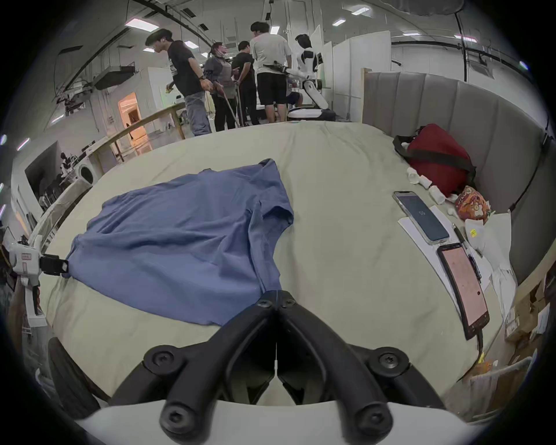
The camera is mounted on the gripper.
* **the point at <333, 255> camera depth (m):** 0.210
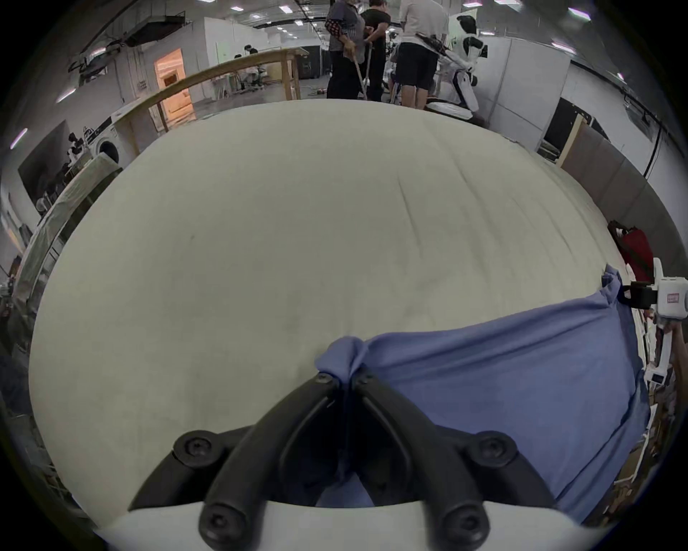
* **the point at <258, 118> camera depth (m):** 0.411
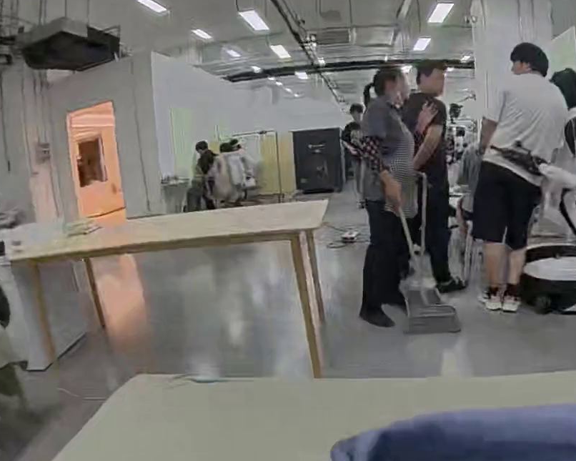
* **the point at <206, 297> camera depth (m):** 3.258
